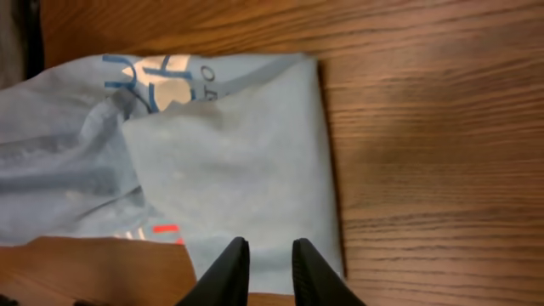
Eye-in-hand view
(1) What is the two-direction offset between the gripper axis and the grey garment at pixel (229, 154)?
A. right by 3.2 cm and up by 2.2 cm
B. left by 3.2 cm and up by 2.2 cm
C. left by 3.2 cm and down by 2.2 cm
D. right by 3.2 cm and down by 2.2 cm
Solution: C. left by 3.2 cm and down by 2.2 cm
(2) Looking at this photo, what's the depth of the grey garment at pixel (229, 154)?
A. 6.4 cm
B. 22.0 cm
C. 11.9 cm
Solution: B. 22.0 cm
